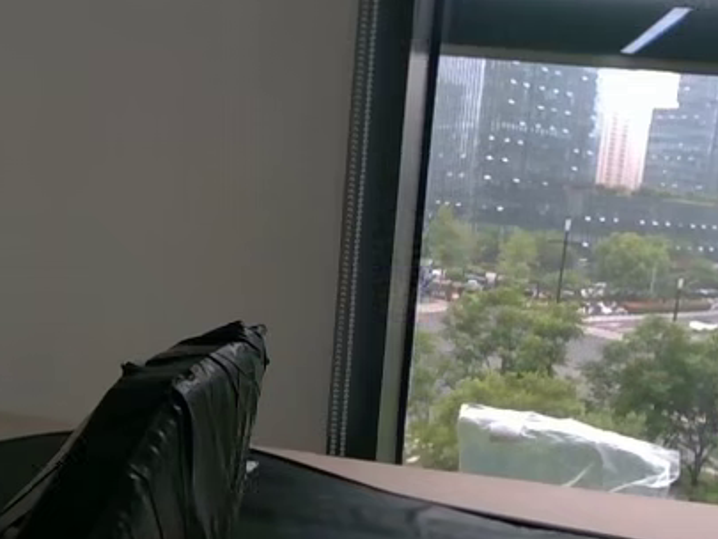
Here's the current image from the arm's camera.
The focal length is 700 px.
Less than 37 cm between the lens and point [335, 222]?
Answer: No
Identify whichever of point [148, 493] and point [268, 224] lies farther from the camera.
Answer: Point [268, 224]
Of the two, point [348, 195] and point [185, 444], which one is farther back?
Answer: Point [348, 195]
How far would I have to move to get from point [268, 224] to point [348, 195] in a straight line?
Answer: ~8.7 cm
What's the range from the camera to point [337, 231]?
Answer: ~70.6 cm
